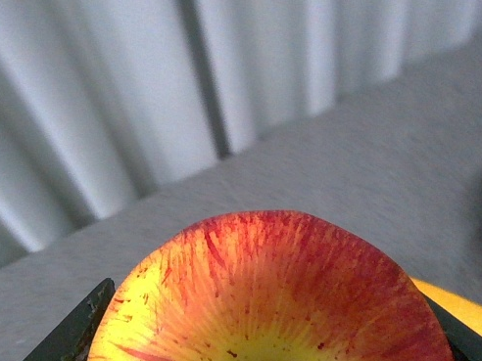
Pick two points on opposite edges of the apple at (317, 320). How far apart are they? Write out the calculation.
True size ≈ 5.8 cm
Opposite edges: (102, 320), (437, 320)
Apparent size = 437 - 102 = 335 px
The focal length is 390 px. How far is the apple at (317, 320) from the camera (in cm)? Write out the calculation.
Distance = focal length * true size / apparent size = 390 * 5.8 / 335 = 6.8 cm
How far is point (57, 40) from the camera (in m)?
0.338
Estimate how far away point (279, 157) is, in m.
0.427
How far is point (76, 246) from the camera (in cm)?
40.0
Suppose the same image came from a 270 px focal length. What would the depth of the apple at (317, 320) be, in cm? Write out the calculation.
Distance = focal length * true size / apparent size = 270 * 5.8 / 335 = 4.7 cm
